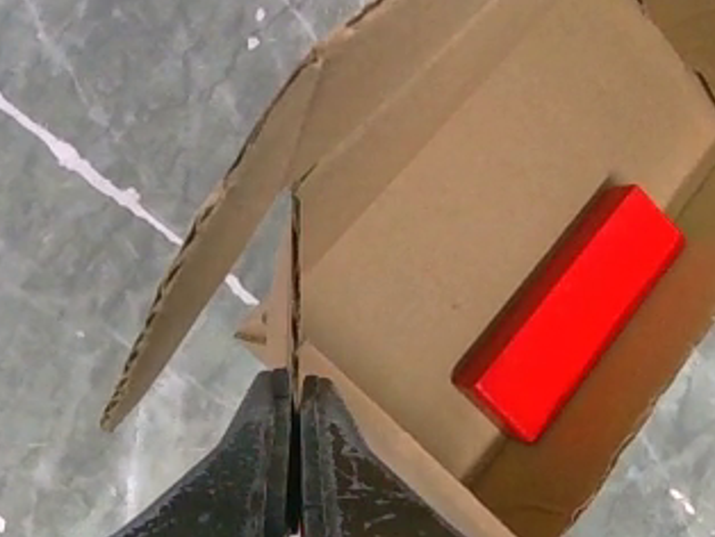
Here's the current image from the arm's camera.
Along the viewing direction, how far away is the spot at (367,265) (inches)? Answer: 10.8 in
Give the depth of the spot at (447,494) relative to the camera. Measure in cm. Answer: 24.8 cm
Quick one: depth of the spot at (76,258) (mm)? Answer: 278 mm
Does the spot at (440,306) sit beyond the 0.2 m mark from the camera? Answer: yep
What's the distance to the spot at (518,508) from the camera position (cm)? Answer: 25.7 cm
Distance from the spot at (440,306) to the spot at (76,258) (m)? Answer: 0.116 m
